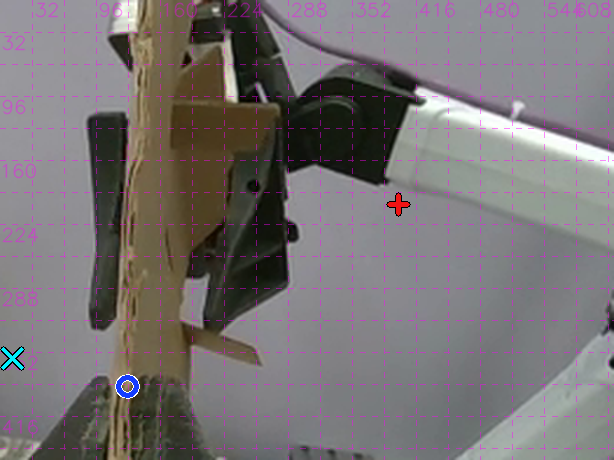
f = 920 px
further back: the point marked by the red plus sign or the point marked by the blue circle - the point marked by the red plus sign
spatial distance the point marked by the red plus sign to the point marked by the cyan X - 0.419 metres
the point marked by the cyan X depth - 0.913 metres
